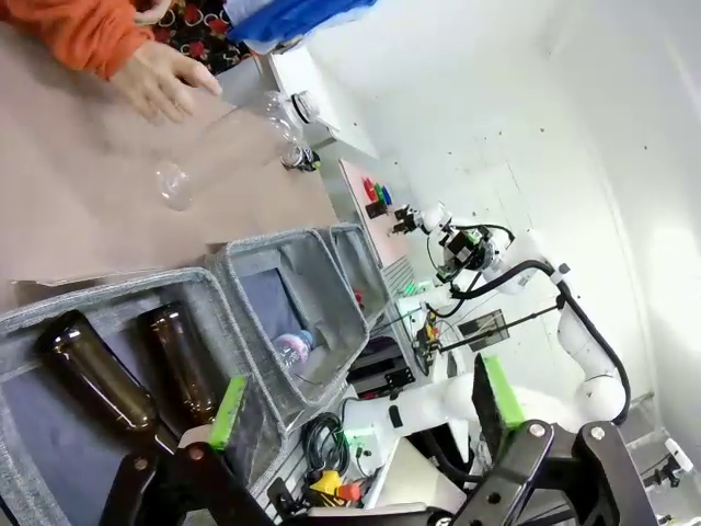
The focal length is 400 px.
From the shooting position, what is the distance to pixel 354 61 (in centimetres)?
270.4

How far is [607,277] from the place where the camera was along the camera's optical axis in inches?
114.73

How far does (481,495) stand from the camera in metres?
0.078

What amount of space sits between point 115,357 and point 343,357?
15.91 inches

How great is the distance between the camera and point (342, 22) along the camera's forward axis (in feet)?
3.529

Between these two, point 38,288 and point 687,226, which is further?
point 687,226

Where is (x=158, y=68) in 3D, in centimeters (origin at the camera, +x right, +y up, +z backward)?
(-21.3, 22.2, -36.6)

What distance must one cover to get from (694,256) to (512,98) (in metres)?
2.007

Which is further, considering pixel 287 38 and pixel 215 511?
pixel 287 38

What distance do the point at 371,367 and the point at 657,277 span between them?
2355 millimetres

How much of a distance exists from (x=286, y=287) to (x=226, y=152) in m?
0.308

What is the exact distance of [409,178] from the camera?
3399mm

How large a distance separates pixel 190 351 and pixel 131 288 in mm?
101

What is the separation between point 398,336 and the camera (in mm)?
2130

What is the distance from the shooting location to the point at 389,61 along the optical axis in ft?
9.230

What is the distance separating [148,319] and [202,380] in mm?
83

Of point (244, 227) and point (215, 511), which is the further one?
point (244, 227)

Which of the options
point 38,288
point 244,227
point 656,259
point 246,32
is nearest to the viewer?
point 38,288

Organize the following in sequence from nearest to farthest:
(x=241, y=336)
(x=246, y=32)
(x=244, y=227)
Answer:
1. (x=241, y=336)
2. (x=244, y=227)
3. (x=246, y=32)

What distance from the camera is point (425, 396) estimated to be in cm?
91.8

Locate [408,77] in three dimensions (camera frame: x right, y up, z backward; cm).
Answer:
(48.9, 163.5, -310.6)

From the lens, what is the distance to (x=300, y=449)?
78.7cm

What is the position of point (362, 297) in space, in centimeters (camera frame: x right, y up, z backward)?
(3.0, -7.5, -104.3)
